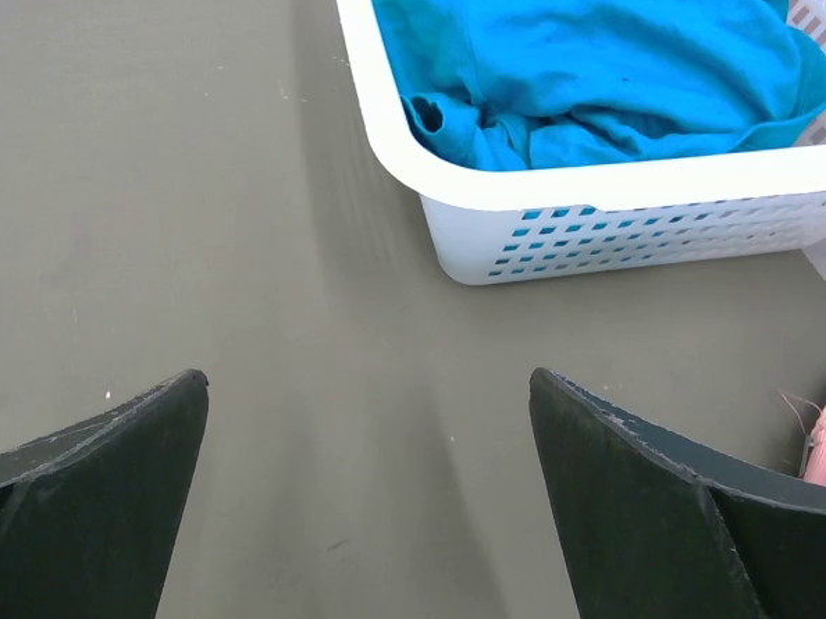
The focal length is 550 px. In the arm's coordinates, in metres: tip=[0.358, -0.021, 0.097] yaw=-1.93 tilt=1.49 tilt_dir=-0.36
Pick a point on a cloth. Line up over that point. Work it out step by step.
Cloth: pixel (527, 67)
Where the gripper would land: (371, 481)
Gap right in the image ≈ 0.065 m
Gap up in the image ≈ 0.143 m
Image right, in the arm's axes = (cos(yaw), sin(yaw)) = (cos(-1.93), sin(-1.93)) = (-0.352, -0.936)
Image up, in the arm's axes = (-sin(yaw), cos(yaw)) = (0.936, -0.352)
Move = gap right * image right + gap up * image up = 0.065 * (-0.352, -0.936) + 0.143 * (0.936, -0.352) = (0.111, -0.111) m
Goal = tip + move = (0.358, -0.021) + (0.111, -0.111) = (0.469, -0.132) m
Length of the move = sqrt(0.111^2 + (-0.111)^2) = 0.157 m
Already lined up (within 0.02 m)? 0.157 >= 0.02, so no
